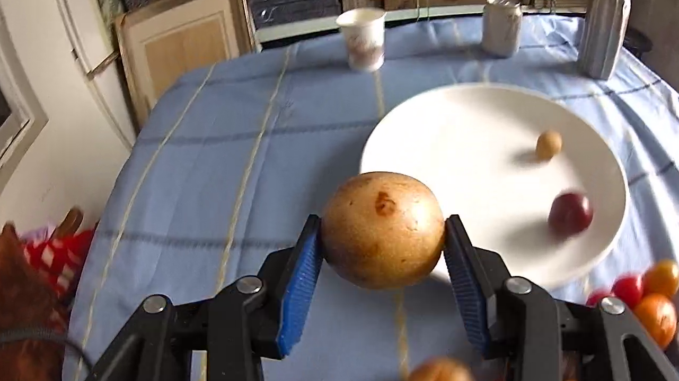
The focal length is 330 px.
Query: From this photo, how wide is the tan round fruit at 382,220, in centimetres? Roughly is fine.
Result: 4
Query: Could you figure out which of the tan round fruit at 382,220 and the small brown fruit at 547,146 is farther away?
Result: small brown fruit
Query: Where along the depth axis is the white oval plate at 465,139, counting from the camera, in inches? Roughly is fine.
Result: 14
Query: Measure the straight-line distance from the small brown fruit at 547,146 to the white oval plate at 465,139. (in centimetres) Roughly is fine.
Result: 9
